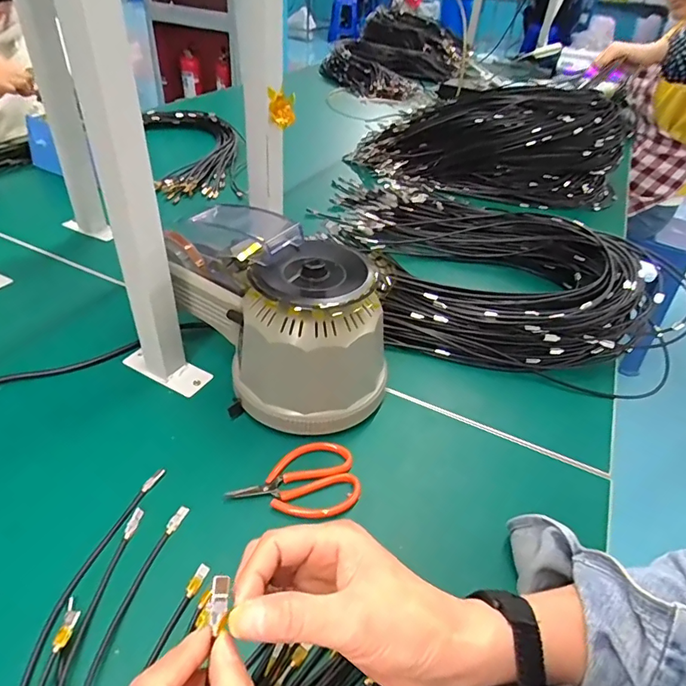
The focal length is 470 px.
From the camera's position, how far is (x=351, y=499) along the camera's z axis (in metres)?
0.41

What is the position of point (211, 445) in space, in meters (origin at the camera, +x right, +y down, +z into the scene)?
(-0.126, 0.098, 0.450)

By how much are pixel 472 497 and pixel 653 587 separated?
0.552ft

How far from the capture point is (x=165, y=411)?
482 mm

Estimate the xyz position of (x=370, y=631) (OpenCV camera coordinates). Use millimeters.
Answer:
(12, 129, 210)

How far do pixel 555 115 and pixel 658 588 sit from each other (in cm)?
87.9

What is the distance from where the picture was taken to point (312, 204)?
908 mm

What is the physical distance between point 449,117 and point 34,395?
88.5cm

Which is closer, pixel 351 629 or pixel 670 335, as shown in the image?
pixel 351 629

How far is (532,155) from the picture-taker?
948mm

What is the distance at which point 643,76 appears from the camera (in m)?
1.27

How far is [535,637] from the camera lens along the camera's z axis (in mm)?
247

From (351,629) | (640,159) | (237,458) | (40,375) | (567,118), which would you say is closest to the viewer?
(351,629)

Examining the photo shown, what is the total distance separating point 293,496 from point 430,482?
139 millimetres

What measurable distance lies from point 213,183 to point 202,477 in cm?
69.0

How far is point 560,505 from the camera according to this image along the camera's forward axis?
44.0 cm

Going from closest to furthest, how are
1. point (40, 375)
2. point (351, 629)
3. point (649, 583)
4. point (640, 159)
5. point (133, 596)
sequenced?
point (351, 629) < point (649, 583) < point (133, 596) < point (40, 375) < point (640, 159)

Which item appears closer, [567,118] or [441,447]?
[441,447]

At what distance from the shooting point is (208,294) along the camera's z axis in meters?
0.48

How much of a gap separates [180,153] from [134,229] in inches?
33.51

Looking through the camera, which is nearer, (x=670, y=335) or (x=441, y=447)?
(x=441, y=447)

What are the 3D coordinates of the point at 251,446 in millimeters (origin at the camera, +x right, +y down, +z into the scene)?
(-87, 98, 450)

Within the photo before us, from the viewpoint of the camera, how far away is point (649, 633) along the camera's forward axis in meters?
0.27
